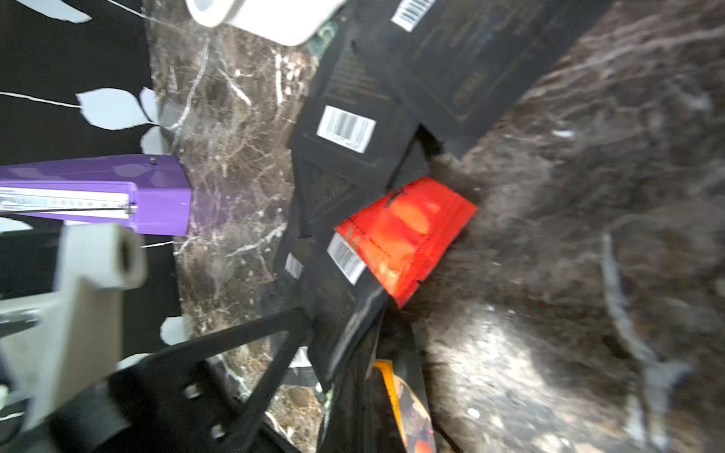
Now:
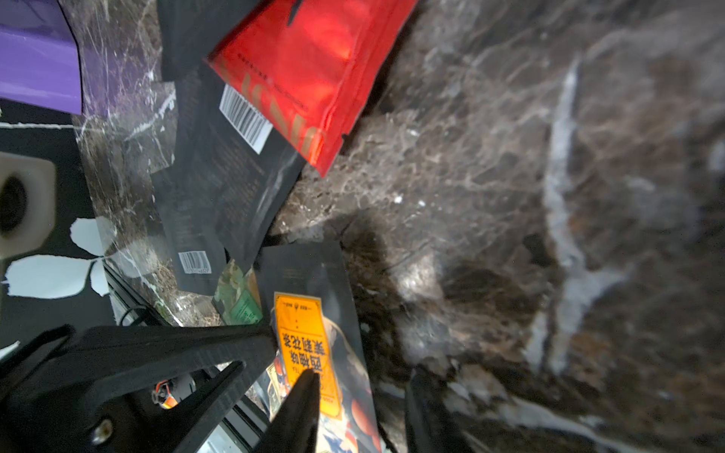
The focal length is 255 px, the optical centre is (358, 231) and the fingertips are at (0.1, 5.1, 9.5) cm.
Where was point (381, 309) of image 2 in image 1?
[487, 396]
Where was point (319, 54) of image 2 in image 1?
[405, 226]
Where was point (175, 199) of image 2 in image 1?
[279, 305]
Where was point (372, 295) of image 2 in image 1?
[477, 384]
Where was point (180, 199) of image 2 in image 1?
[285, 305]
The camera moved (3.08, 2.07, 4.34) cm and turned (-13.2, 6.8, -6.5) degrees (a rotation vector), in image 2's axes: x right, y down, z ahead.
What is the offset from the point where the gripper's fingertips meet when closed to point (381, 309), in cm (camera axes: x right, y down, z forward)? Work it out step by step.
Match in image 1: (487, 396)
Lens distortion: small, but non-square pixels can throw off triangulation
Depth by eye ≈ 10.0 cm
Right of the camera ≈ 0.9 cm
Down from the camera ≈ 2.8 cm
From the fingertips = (right, down, depth) − fingertips = (0.9, 2.8, 10.0) − (0.1, 5.1, 9.5) = (0.8, -2.3, 0.5) cm
Between the fingers? maybe
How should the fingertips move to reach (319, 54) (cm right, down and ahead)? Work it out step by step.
Match in image 1: (405, 226)
Lens distortion: small, but non-square pixels can throw off triangulation
Depth by eye ≈ 7.8 cm
Right of the camera ≈ -1.2 cm
Down from the camera ≈ -5.1 cm
From the fingertips = (right, down, depth) − fingertips = (-1.2, -5.1, 7.8) − (0.1, 5.1, 9.5) = (-1.3, -10.2, -1.7) cm
Between the fingers? no
